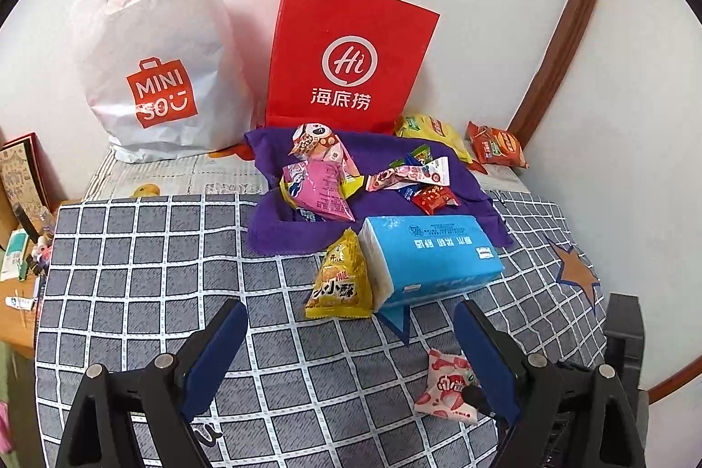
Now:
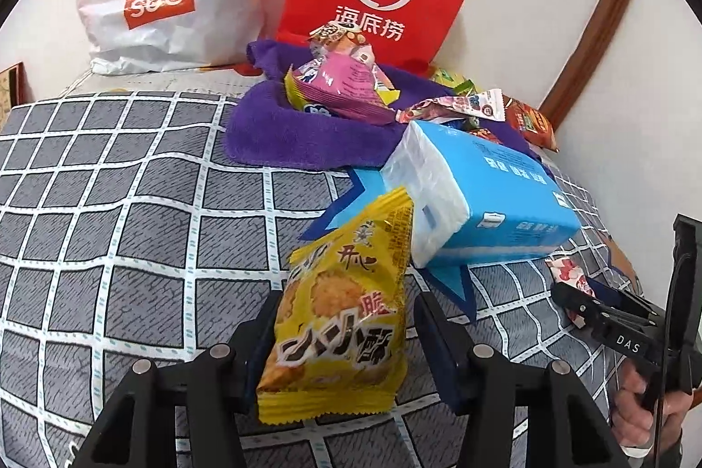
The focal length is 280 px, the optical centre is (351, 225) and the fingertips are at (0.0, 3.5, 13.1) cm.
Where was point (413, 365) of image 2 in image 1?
[369, 369]
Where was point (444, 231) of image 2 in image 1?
[383, 295]
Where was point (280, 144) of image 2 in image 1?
[284, 243]
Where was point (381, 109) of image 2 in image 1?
[345, 213]
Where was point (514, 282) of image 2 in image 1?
[443, 315]
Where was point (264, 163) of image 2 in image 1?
[275, 253]
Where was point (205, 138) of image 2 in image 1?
[234, 239]
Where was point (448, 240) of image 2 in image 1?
[386, 300]
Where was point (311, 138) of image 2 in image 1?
[302, 238]
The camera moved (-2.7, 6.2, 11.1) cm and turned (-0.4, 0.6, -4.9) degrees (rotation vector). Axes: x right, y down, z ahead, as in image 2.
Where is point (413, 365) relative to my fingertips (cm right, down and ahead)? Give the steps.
In image 1: (369, 369)
Lens distortion: too large to triangulate
Depth by eye ≈ 11.9 cm
Right of the camera ≈ 3.0 cm
Down from the camera ≈ 6.7 cm
From the fingertips = (right, down, depth) − fingertips = (3.0, 6.7, 11.9) − (0.0, 3.5, 13.1) = (3.0, 3.2, -1.2) cm
If I closed now, would that point be between the fingertips? no
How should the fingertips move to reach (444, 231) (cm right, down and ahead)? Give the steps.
In image 1: (383, 295)
Lens distortion: small
With the camera's turn undone = (383, 295) rotated by (0.4, -0.6, 4.9) degrees = (374, 295)
Shift in x = 374 − 444 = -70 px
Pixels from centre = 374 − 351 = 23 px
Depth = (focal length × move right − pixels from centre × move ahead) ÷ shift = (280 × (-2.7) − 23 × 11.1) ÷ (-70) = (-756 − 255.3) ÷ (-70) = -1011.3 ÷ (-70) = 14.4 cm
Right of the camera ≈ 5.0 cm
Down from the camera ≈ 0.3 cm
From the fingertips = (right, down, depth) − fingertips = (5.0, 0.3, 14.4) − (0.0, 3.5, 13.1) = (5.0, -3.2, 1.3) cm
If I closed now, would that point be between the fingertips? no
